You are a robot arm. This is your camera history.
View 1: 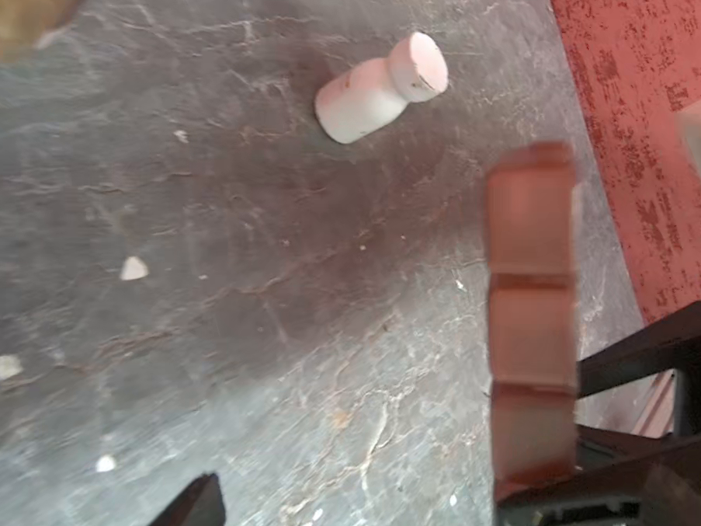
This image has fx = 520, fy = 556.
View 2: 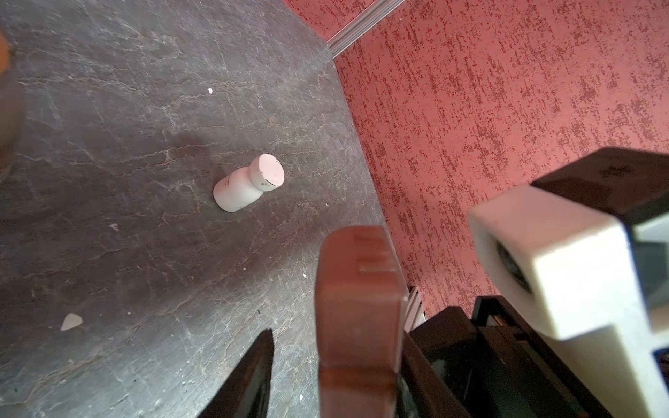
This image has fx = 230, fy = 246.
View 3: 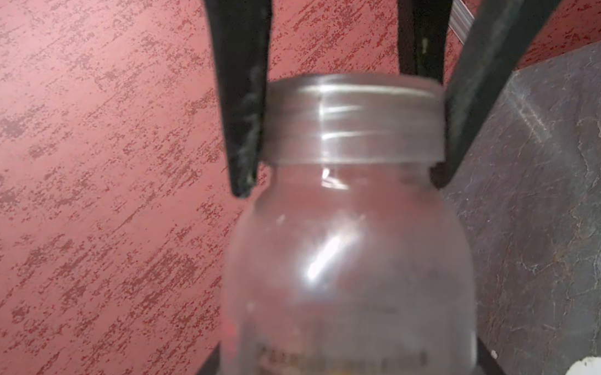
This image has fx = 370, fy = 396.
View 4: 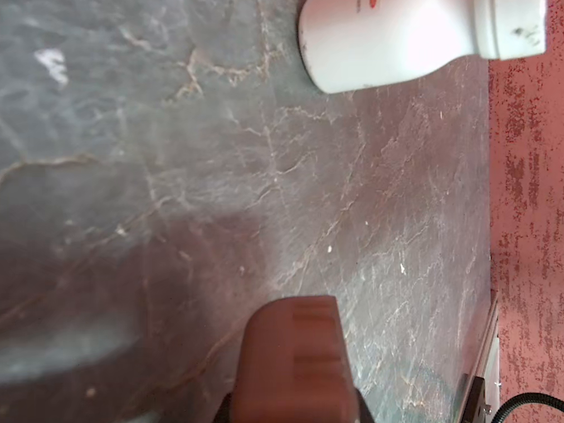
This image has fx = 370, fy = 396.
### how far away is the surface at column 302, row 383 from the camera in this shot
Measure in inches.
about 2.8 inches

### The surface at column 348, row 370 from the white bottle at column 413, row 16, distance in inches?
about 3.7 inches

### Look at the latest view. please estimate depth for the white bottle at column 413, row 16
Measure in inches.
about 4.3 inches

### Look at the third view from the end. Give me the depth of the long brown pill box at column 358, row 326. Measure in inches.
about 2.3 inches

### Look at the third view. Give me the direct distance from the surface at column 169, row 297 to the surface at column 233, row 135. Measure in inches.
about 19.7 inches

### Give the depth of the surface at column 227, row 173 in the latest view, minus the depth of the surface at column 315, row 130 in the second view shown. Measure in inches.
-14.4 inches

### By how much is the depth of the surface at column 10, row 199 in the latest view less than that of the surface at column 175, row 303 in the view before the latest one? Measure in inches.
18.1 inches

